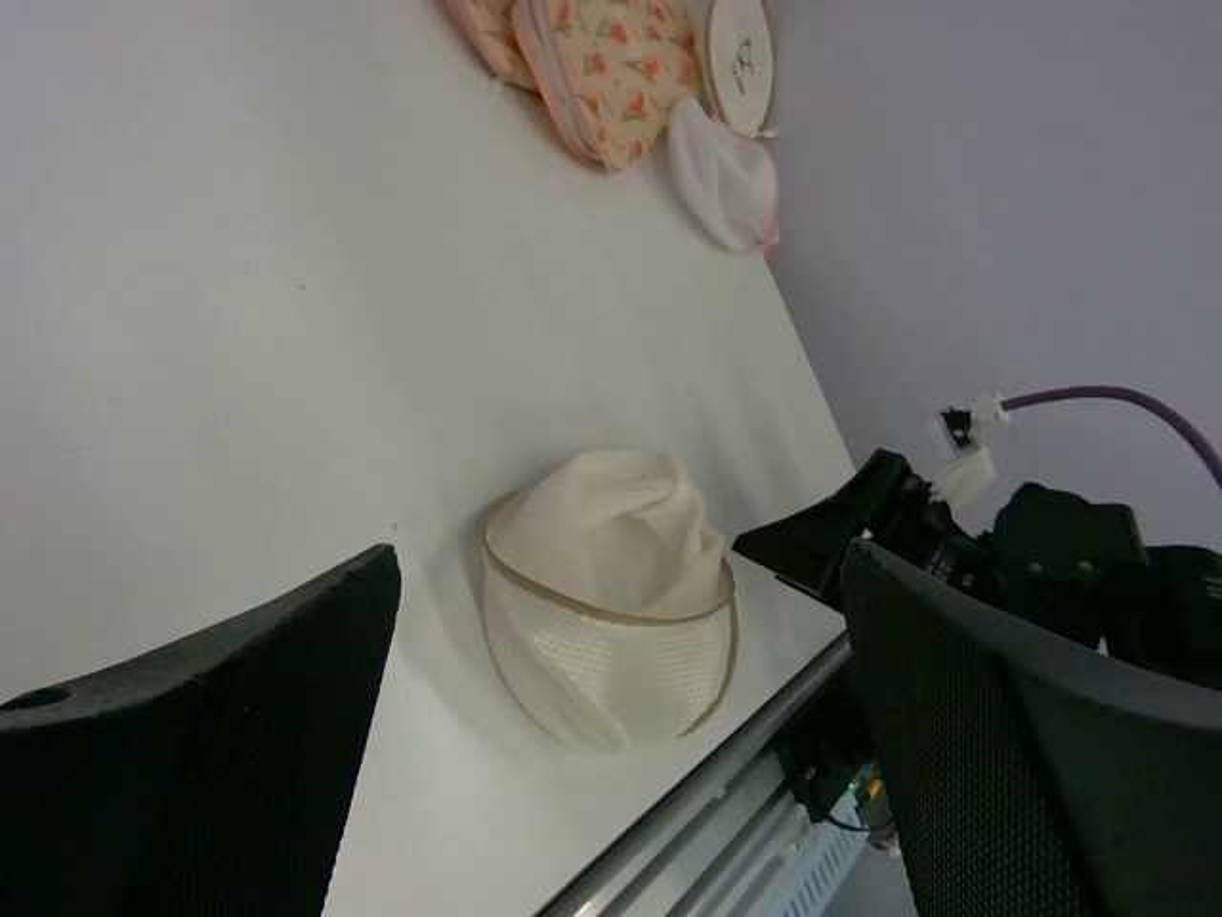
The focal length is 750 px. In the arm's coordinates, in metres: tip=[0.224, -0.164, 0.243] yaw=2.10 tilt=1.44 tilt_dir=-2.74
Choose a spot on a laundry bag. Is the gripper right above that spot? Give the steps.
Laundry bag: pixel (608, 583)
Where the gripper would land: (217, 720)
Gap right in the image ≈ 0.196 m
Gap up in the image ≈ 0.102 m
Image right, in the arm's axes = (cos(yaw), sin(yaw)) = (cos(2.10), sin(2.10)) = (-0.505, 0.863)
Image up, in the arm's axes = (-sin(yaw), cos(yaw)) = (-0.863, -0.505)
Move = gap right × image right + gap up × image up = 0.196 × (-0.505, 0.863) + 0.102 × (-0.863, -0.505) = (-0.187, 0.118) m
Goal = tip + move = (0.224, -0.164) + (-0.187, 0.118) = (0.037, -0.046) m
Distance to move = √((-0.187)² + 0.118²) = 0.221 m
Lined up (within 0.02 m)? 0.221 ≥ 0.02, so no
